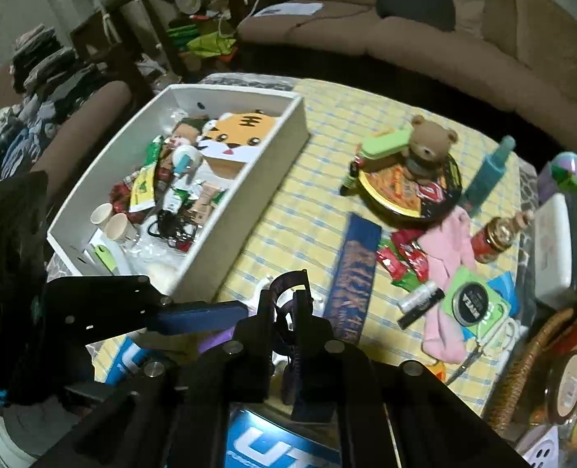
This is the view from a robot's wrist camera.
If I'm looking through this camera, how far away is the pink cloth seen at <448, 246>? Use inches. Roughly is fine. Answer: 12 inches.
Camera distance of the Nivea tin seen at <474, 300>? Use inches. Roughly is fine. Answer: 10 inches.
What's the length of the vector from the white box seen at <241, 197> to the pink cloth seen at <448, 246>? Use inches. Roughly is fine. Answer: 11 inches.
please estimate depth for the spot at pixel <192, 233>
Use inches. Roughly is fine. Answer: 14 inches.
Camera-to-white box seen at <241, 197> range? Use inches. Roughly is fine. Answer: 12 inches.
